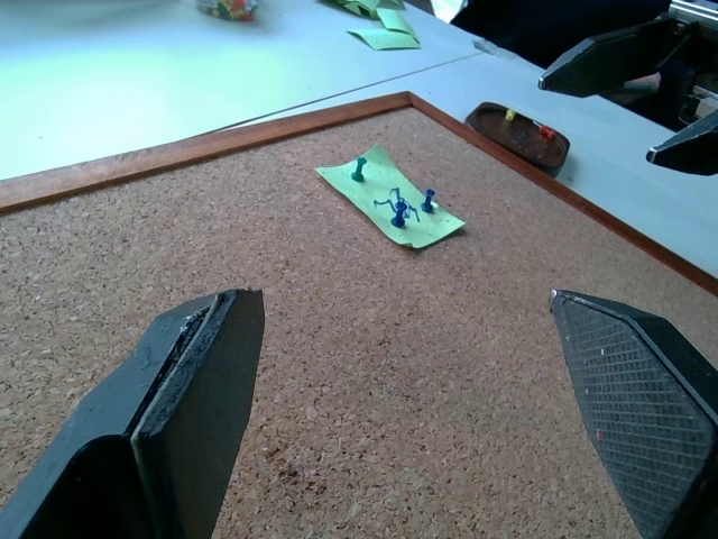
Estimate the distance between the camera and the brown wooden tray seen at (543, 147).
38.0 cm, roughly.
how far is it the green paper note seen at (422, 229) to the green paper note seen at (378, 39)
roughly 35.3 cm
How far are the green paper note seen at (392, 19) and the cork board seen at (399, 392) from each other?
Somewhere around 53.2 cm.
